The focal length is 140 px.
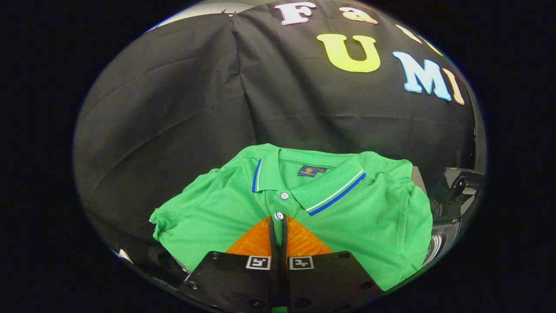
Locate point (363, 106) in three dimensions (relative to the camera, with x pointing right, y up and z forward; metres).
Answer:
(0.398, 0.311, 0.553)

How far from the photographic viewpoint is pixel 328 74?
1.752ft

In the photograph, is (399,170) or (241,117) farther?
(241,117)

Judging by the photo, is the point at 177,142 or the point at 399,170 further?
the point at 177,142

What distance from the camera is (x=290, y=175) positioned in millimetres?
220

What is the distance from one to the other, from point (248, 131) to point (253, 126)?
45mm

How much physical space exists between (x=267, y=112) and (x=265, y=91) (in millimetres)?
133

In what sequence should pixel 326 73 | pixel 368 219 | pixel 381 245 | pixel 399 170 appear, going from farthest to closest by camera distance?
pixel 326 73, pixel 399 170, pixel 368 219, pixel 381 245

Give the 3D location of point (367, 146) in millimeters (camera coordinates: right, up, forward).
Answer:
(454, 98, 647)

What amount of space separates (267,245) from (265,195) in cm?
10.1

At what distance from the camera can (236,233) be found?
0.138 metres

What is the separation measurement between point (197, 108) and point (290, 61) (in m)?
0.516

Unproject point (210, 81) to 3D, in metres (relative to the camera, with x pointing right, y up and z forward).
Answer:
(-0.327, 0.424, 0.492)

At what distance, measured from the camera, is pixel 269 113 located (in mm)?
702

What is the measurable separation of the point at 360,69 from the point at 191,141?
2.831ft

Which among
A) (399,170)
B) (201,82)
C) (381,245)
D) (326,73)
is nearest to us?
(381,245)

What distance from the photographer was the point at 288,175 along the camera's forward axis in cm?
22.1

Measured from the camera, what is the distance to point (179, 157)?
1.581 ft

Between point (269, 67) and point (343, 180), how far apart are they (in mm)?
713

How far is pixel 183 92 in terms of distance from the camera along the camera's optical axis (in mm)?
416

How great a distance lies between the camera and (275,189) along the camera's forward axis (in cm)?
19.2

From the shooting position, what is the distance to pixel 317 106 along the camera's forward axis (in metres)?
0.646
